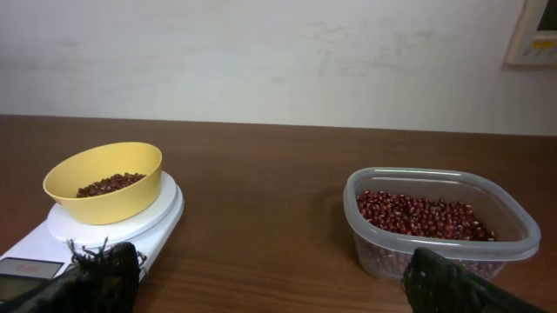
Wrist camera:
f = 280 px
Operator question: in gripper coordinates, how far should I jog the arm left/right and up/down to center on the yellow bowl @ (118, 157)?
Aligning the claw with the yellow bowl @ (118, 157) in the gripper frame takes 20.9 centimeters to the left and 8.5 centimeters down.

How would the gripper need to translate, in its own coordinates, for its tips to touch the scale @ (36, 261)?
I'd say 24.3 centimeters to the left, 14.3 centimeters down and 13.9 centimeters forward.

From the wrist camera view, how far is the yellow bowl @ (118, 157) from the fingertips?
Approximately 34.6 centimeters.

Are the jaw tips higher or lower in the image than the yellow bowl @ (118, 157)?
The jaw tips are lower in the image.

